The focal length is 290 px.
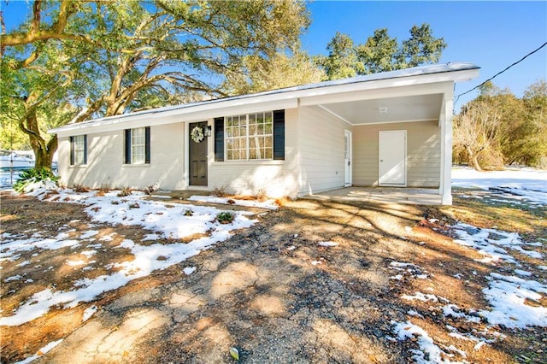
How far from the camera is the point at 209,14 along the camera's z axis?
37.0ft

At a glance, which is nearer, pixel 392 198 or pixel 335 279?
pixel 335 279

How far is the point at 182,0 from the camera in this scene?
10398 millimetres

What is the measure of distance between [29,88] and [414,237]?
15135 mm

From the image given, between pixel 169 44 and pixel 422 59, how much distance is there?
1058 inches

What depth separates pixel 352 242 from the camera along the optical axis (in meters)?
4.12

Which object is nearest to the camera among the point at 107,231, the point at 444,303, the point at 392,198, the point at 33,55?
the point at 444,303

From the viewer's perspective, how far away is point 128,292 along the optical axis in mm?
2824

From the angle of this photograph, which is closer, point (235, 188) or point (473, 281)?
point (473, 281)

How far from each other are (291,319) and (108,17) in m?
10.9

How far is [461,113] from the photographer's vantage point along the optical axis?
23531 millimetres

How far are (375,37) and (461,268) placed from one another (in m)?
32.5

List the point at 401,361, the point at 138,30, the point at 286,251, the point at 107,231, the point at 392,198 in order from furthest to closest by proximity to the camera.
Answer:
the point at 138,30 > the point at 392,198 > the point at 107,231 > the point at 286,251 > the point at 401,361

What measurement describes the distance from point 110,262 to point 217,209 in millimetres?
2599

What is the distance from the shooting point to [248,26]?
12133 millimetres

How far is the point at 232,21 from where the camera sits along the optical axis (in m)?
11.6

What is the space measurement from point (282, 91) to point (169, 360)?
21.0 ft

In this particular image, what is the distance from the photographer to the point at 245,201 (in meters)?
7.33

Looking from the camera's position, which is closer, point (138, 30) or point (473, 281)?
point (473, 281)

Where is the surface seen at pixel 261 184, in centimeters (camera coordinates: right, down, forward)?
(-34, 8, 791)

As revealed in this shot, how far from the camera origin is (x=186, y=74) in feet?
51.4

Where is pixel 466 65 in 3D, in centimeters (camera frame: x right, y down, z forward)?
(355, -215, 537)

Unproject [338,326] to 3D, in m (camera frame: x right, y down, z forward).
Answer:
(0.49, 1.08, 2.17)
